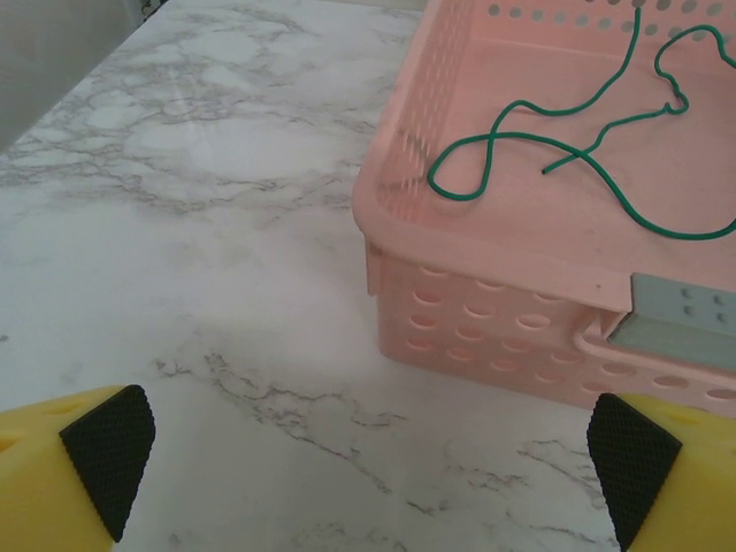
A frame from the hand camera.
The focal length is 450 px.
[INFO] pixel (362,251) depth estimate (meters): 0.207
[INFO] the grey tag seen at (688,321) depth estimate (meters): 0.091
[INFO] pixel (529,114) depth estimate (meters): 0.266
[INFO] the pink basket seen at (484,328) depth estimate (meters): 0.126
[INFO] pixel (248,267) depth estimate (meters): 0.200
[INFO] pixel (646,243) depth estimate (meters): 0.208
